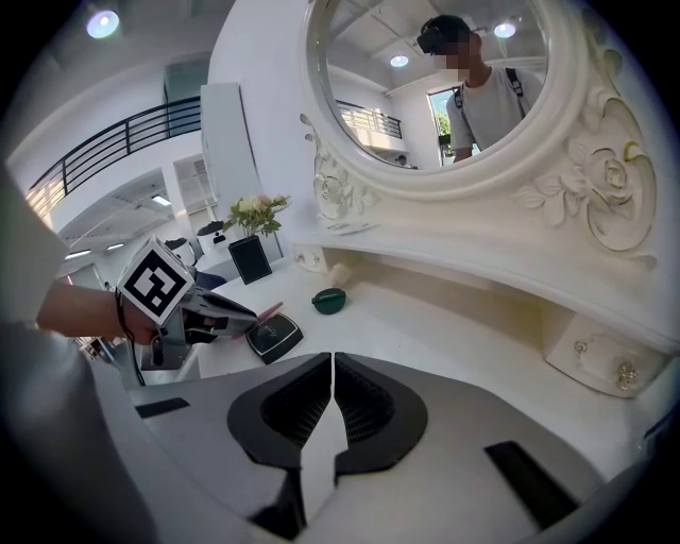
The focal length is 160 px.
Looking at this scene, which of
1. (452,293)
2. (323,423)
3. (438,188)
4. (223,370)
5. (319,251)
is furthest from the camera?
(319,251)

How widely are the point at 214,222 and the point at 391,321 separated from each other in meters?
2.380

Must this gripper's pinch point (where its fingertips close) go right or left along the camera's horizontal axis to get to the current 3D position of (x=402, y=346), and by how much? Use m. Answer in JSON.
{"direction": "right", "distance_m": 0.080}

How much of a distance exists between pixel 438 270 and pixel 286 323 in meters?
0.272

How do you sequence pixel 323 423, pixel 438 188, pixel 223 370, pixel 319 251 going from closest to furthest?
pixel 323 423 → pixel 223 370 → pixel 438 188 → pixel 319 251

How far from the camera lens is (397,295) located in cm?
25.3

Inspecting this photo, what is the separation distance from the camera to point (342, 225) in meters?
0.352

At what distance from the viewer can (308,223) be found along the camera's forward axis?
1.900 ft

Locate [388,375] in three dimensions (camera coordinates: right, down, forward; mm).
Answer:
(25, 51, 70)

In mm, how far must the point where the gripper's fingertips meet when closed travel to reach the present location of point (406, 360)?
100

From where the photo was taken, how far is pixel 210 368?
0.180 m

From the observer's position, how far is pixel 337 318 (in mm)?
236

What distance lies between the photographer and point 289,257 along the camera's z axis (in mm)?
565

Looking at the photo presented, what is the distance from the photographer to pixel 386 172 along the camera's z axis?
0.249 meters

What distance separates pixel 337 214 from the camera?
1.345 ft

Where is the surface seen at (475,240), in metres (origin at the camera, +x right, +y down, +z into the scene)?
(0.182, -0.044, 0.174)

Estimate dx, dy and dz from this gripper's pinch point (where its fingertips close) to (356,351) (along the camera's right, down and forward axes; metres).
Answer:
(0.028, 0.038, 0.071)

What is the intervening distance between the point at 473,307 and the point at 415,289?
9.4 cm

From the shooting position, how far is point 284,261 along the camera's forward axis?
20.85 inches

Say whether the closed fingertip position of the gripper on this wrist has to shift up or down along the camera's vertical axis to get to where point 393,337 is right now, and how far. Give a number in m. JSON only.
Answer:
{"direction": "down", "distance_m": 0.025}

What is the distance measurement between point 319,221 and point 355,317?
35.4 cm

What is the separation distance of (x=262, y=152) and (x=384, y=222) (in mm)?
790

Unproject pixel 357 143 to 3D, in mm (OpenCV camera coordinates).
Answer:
(42, -282, 293)

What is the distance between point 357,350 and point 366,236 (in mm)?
180

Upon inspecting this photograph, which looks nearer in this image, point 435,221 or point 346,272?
point 435,221

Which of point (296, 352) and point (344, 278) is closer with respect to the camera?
point (296, 352)

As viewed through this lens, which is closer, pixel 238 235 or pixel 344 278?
pixel 344 278
